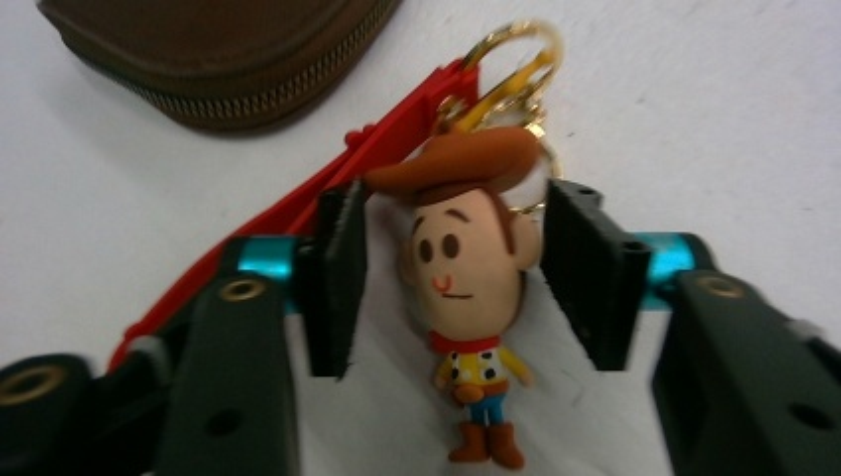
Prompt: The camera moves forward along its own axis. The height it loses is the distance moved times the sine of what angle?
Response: 70 deg

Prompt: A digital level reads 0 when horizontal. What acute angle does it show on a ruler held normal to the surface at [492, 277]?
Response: 69 deg

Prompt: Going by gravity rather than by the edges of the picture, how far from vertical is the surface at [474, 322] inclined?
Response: 59 deg

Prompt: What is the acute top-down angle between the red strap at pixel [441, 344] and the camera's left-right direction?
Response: 6 deg

